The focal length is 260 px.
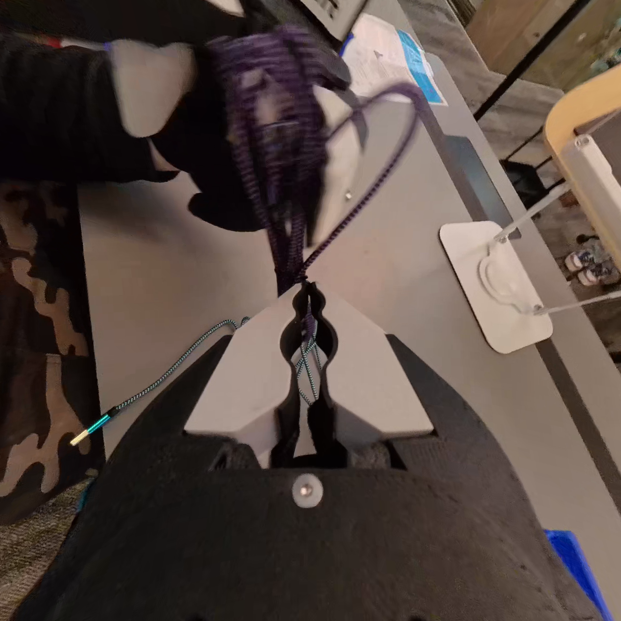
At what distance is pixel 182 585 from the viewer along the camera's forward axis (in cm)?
3.9

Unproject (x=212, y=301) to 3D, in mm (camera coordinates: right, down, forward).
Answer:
(-104, -9, 277)

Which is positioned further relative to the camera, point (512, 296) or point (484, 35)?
point (484, 35)

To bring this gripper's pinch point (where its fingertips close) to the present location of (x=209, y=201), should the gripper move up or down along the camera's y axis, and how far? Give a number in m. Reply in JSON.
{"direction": "up", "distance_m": 0.056}

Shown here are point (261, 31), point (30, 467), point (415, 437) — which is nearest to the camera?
point (415, 437)

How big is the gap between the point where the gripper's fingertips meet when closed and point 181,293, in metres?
0.177

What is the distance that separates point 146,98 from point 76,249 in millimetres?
267

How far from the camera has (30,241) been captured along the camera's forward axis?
271mm

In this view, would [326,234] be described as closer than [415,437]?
No

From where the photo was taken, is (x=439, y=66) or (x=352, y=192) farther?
(x=439, y=66)

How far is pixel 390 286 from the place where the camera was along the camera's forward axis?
1.196 ft

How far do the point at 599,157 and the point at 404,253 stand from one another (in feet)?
0.710

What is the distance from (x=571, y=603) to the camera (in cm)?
4.0

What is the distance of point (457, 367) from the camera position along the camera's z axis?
1.168ft

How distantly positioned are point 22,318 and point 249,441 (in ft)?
1.035

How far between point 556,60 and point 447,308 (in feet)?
13.382

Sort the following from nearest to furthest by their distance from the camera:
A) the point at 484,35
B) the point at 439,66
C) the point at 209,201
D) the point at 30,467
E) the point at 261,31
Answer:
1. the point at 261,31
2. the point at 209,201
3. the point at 30,467
4. the point at 439,66
5. the point at 484,35

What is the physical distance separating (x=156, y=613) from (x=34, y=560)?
1.061 metres

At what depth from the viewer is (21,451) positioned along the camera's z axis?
0.216 metres

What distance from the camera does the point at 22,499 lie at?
219mm

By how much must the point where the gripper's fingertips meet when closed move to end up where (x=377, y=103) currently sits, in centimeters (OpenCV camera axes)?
(12.7, -37.7, 34.1)

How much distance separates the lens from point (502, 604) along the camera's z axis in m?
0.038

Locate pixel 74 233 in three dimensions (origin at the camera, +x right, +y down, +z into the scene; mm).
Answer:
(-269, -88, 297)

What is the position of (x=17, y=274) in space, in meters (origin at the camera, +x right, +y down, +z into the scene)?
(-0.287, -0.036, 0.255)

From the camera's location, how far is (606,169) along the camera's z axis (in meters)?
0.273

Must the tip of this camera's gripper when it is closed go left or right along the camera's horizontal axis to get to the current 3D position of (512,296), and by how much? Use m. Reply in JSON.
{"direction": "right", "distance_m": 0.334}

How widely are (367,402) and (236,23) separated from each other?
15.8cm
